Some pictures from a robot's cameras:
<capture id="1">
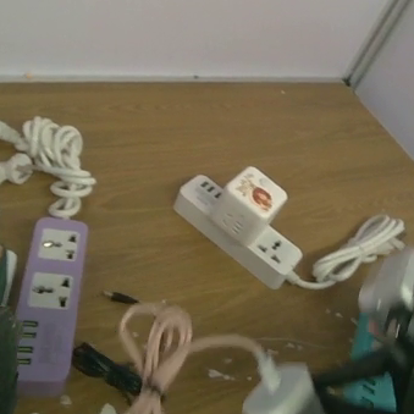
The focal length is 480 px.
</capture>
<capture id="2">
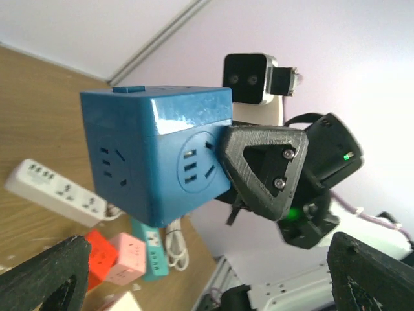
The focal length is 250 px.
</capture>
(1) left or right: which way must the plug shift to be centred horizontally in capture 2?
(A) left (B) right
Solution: (B) right
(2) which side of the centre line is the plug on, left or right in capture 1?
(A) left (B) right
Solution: (B) right
